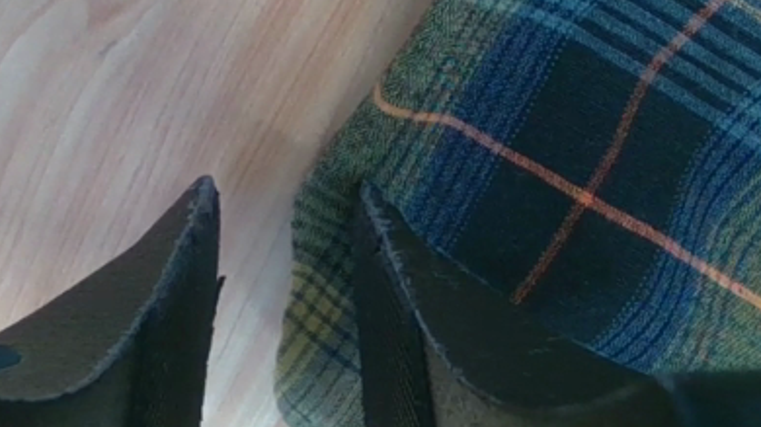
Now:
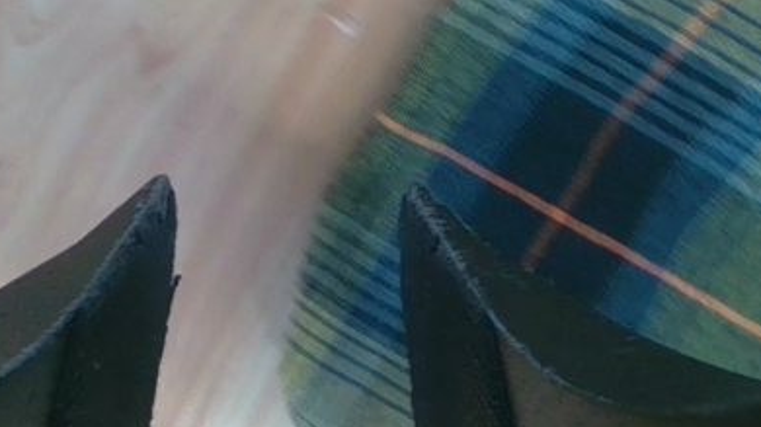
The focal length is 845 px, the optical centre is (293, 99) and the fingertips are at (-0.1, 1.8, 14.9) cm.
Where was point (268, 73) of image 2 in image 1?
[237, 25]
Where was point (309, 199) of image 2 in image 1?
[291, 171]
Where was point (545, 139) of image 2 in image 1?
[566, 109]
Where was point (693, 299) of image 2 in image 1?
[725, 288]
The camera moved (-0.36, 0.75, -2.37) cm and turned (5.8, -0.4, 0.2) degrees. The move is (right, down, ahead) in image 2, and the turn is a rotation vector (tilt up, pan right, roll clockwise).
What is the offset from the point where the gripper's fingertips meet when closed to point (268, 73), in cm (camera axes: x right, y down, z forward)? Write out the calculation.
Same point in image 1: (237, 25)
Lens distortion: small
With the camera's turn undone = (237, 25) rotated by (-5.8, 0.4, -0.2) degrees = (243, 111)
Disparity in y = 111 - 73 = 38 px
Pixels from centre = 111 - 99 = 12 px
Depth = (focal length * move down - pixels from centre * move ahead) / disparity = (845 * 0.75 - 12 * (-2.37)) / 38 = (633.75 - (-28.44)) / 38 = 662.19 / 38 = 17.4 cm
Right of the camera = (x - centre x) * depth / focal length = (268 - 293) * 17.4 / 845 = -0.5 cm
Down from the camera = (y - centre y) * depth / focal length = (73 - 99) * 17.4 / 845 = -0.5 cm
From the fingertips = (right, down, depth) - fingertips = (-0.5, -0.5, 17.4) - (-0.1, 1.8, 14.9) = (-0.4, -2.3, 2.5) cm
Between the fingers? no
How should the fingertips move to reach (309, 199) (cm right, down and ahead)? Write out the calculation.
Same point in image 1: (291, 171)
Lens distortion: small
With the camera's turn undone = (291, 171) rotated by (-5.8, 0.4, -0.2) degrees = (297, 258)
Disparity in y = 258 - 199 = 59 px
Pixels from centre = 258 - 99 = 159 px
Depth = (focal length * move down - pixels from centre * move ahead) / disparity = (845 * 0.75 - 159 * (-2.37)) / 59 = (633.75 - (-376.83)) / 59 = 1010.58 / 59 = 17.1 cm
Right of the camera = (x - centre x) * depth / focal length = (309 - 293) * 17.1 / 845 = 0.3 cm
Down from the camera = (y - centre y) * depth / focal length = (199 - 99) * 17.1 / 845 = 2.0 cm
From the fingertips = (right, down, depth) - fingertips = (0.3, 2.0, 17.1) - (-0.1, 1.8, 14.9) = (0.4, 0.2, 2.2) cm
Between the fingers? maybe
